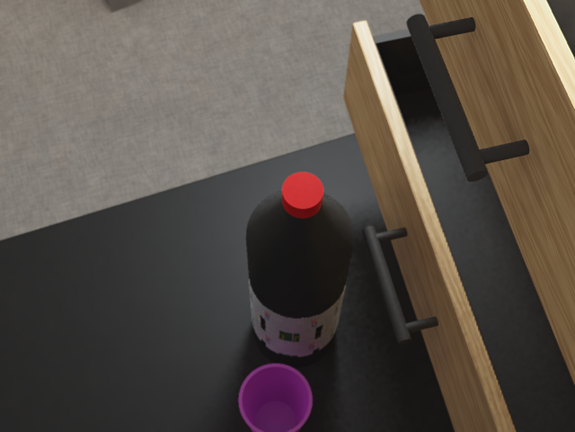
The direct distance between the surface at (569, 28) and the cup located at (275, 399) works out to 51 cm.
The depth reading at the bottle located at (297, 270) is 67 cm.
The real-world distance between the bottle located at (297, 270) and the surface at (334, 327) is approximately 18 cm.
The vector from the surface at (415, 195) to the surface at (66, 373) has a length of 43 cm.
